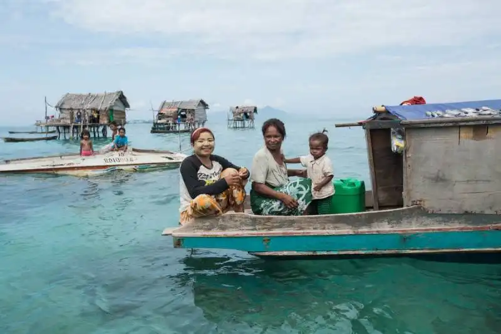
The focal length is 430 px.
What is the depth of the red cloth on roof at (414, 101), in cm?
608.6
